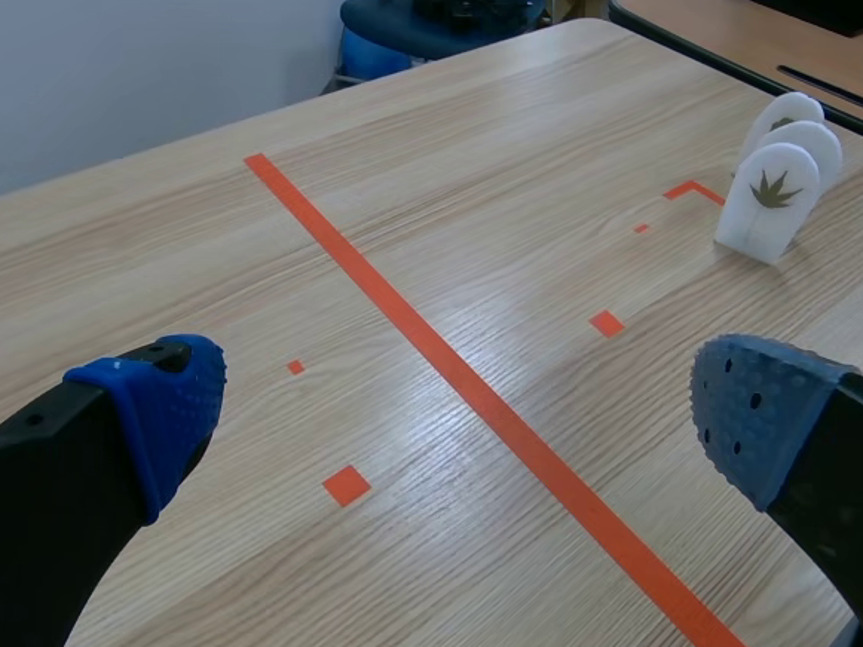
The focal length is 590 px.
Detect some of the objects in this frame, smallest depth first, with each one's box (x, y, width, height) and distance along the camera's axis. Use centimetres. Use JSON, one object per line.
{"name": "red tape square", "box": [324, 466, 47, 42], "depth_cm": 32.6}
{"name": "red tape square", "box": [590, 310, 34, 28], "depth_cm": 41.5}
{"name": "white rounded plastic stand", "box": [759, 120, 85, 74], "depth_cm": 41.7}
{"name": "white rounded plastic stand", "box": [714, 142, 107, 122], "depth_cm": 42.7}
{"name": "white rounded plastic stand", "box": [738, 92, 86, 73], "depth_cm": 47.6}

